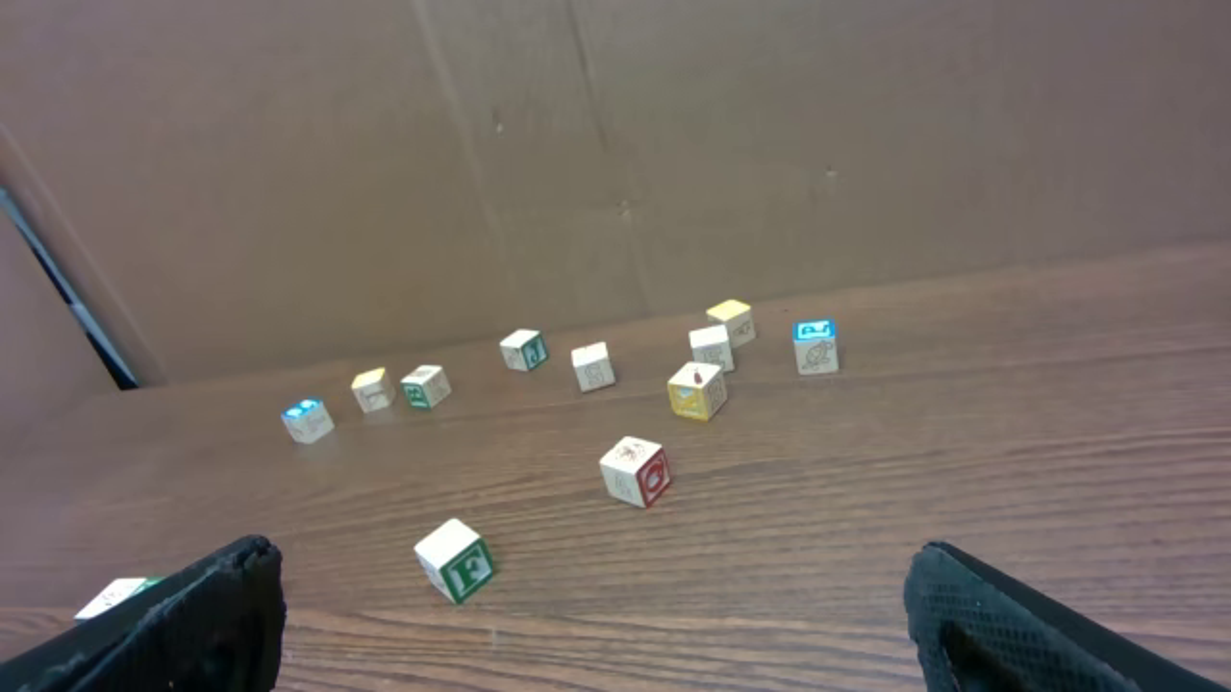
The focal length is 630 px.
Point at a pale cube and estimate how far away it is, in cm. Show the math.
Position in the image: (454, 556)
Opposite edges: (435, 532), (477, 589)
Size in pixels = sqrt((477 - 435)**2 + (589 - 532)**2) = 71 px
Real size ~ 4.1 cm
Depth = focal length * real size / size in pixels = 630 * 4.1 / 71 = 36.4 cm
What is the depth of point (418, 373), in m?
0.590
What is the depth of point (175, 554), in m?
0.480
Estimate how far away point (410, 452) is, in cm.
52.4
